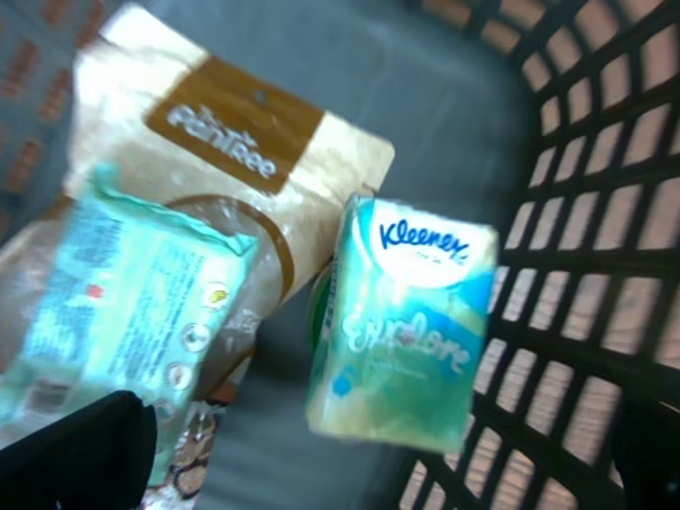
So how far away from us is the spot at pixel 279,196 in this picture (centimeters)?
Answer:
22.8 cm
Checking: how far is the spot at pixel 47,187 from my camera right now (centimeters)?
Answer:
23.5 cm
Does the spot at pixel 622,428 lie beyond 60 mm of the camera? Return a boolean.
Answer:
True
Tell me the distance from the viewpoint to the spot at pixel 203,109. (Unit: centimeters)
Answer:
22.7 cm
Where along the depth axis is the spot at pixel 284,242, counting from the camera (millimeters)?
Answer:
233 mm
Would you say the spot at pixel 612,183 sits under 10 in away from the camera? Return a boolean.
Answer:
True
